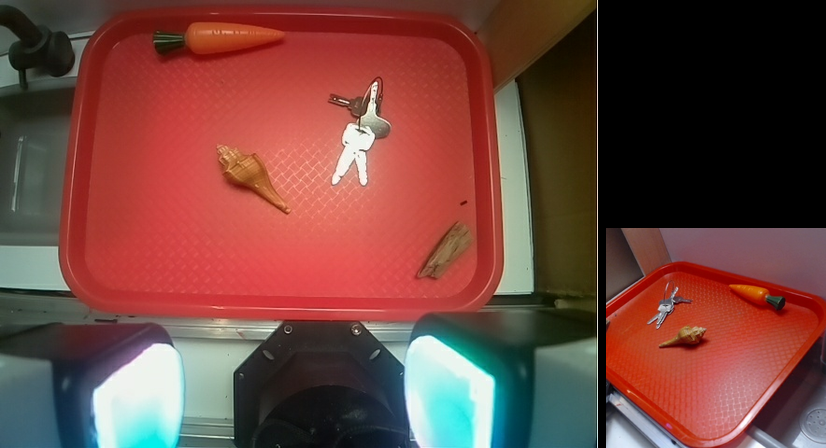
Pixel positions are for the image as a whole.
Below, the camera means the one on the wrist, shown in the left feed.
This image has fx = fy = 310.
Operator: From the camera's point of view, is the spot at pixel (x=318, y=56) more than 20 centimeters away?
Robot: yes
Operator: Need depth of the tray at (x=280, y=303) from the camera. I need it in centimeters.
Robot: 28 centimeters
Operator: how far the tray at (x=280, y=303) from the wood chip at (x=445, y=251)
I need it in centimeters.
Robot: 16 centimeters
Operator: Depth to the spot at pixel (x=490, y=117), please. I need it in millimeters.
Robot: 290 millimeters
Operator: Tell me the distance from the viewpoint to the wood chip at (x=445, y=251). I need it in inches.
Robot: 11 inches
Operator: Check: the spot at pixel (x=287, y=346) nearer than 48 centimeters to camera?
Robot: yes
